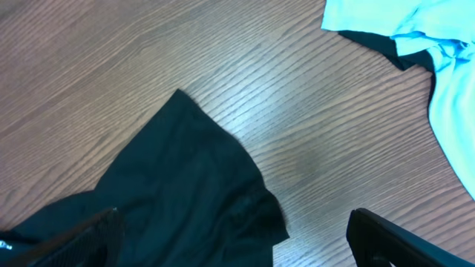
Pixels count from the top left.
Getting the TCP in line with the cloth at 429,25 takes 22.8 cm right and 6.9 cm up.
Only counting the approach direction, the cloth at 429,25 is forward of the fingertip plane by 23.9 cm.
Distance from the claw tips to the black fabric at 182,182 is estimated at 26.7 cm.
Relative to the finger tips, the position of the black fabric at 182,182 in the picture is higher.
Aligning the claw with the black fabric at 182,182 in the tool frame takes 7.8 cm left and 13.9 cm down.
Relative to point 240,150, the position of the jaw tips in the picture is lower.
